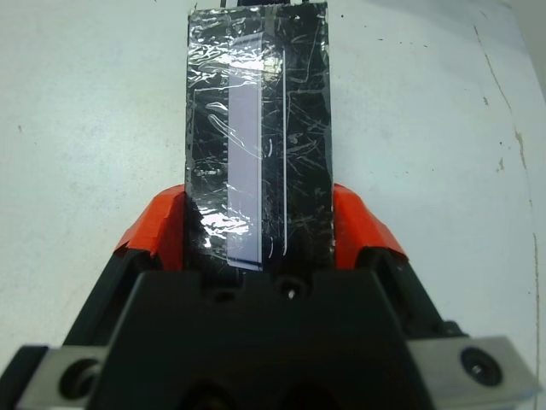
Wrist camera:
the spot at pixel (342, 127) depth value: 156 mm.
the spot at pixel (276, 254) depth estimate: 101 mm.
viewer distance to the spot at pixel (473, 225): 153 mm.
